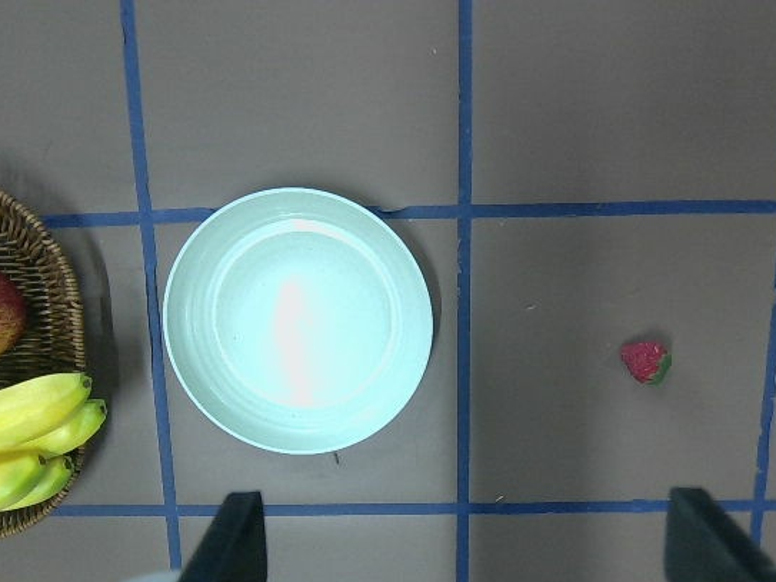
**If you wanted to hide one of these under the other, which would go on top, the plate at x=297, y=315 or the strawberry at x=648, y=358?**
The plate

**Would a gripper entering from the right border of the photo reach the strawberry at x=648, y=358 sooner than one entering from the left border?**
Yes

